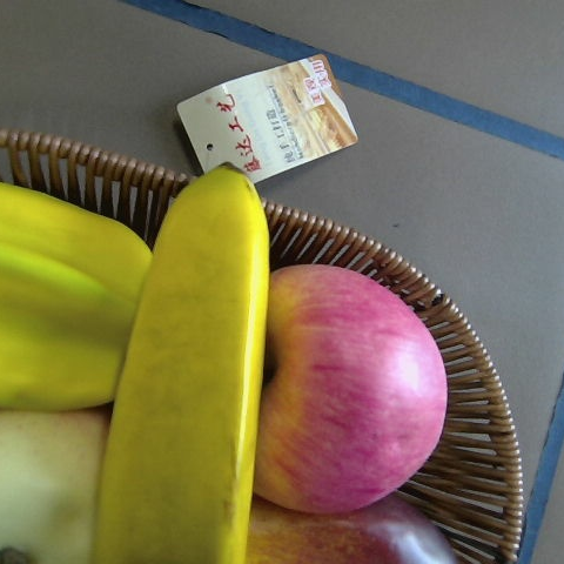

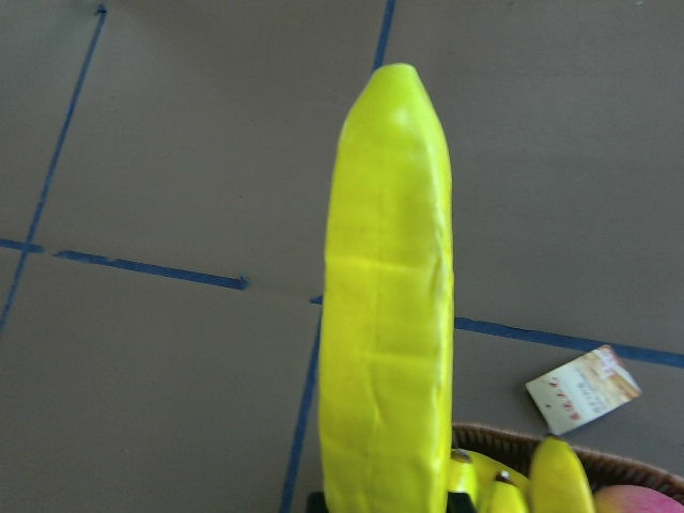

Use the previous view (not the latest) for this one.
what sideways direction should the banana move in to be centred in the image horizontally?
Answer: right
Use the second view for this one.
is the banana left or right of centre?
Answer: right
